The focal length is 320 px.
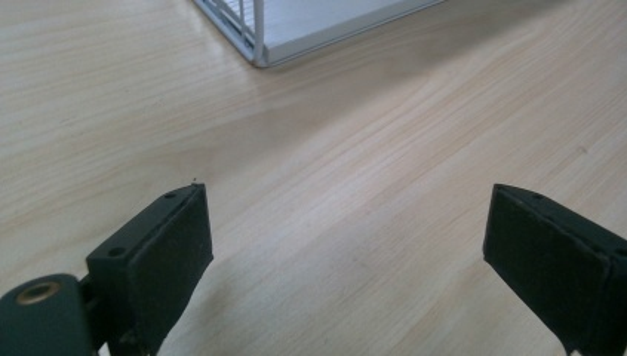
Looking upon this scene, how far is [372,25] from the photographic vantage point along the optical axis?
0.680ft

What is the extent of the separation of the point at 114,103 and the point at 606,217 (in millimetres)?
248

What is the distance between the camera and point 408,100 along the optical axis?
182 millimetres

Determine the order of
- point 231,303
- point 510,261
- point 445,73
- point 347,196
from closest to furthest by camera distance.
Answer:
point 510,261
point 231,303
point 347,196
point 445,73

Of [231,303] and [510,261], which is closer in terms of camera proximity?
[510,261]

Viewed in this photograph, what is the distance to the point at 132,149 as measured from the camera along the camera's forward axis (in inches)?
5.63

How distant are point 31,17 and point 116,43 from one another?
0.162 ft

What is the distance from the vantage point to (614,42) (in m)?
0.24

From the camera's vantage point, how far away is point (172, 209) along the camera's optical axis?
7.7 centimetres

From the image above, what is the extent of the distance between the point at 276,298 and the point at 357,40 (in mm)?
162

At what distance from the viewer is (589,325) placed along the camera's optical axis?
0.06m

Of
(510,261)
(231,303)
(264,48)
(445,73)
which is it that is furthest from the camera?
(445,73)

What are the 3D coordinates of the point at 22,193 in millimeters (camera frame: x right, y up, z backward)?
(-115, -6, -127)

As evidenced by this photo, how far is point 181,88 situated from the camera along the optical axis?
0.17 metres

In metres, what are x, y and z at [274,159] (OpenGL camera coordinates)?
(-0.018, 0.009, -0.150)

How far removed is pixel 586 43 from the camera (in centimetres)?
23.8

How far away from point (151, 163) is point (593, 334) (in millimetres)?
152

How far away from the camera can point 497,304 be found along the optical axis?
12.8 centimetres

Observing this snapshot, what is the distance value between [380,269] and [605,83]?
21.5cm

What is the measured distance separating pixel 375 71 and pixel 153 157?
0.13 meters

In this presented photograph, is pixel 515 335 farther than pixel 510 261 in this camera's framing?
Yes

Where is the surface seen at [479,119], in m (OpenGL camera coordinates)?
(0.094, 0.033, -0.181)

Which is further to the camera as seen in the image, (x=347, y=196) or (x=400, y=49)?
(x=400, y=49)
